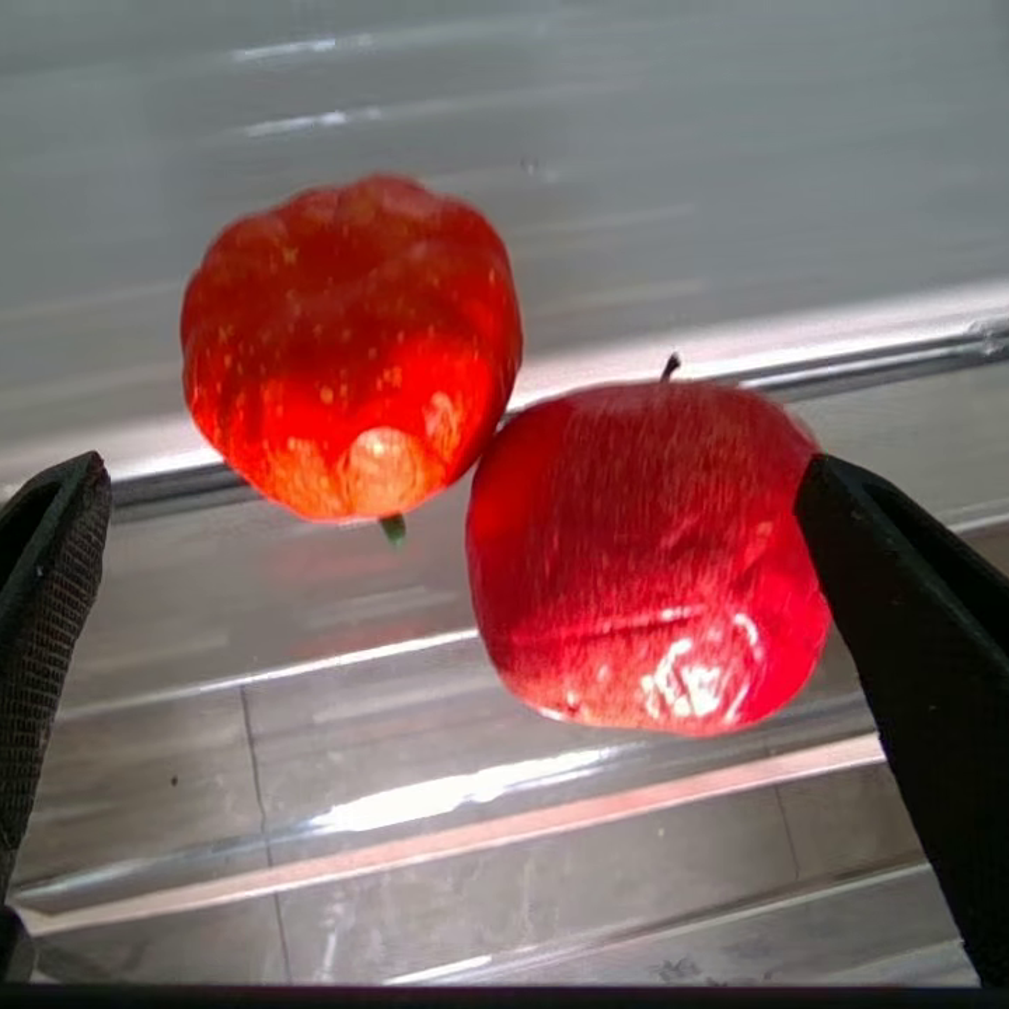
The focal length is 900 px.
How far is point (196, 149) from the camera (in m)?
0.273
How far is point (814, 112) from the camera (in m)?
0.278
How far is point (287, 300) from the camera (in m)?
0.190
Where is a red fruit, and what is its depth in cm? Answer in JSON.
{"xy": [352, 331], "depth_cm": 18.2}
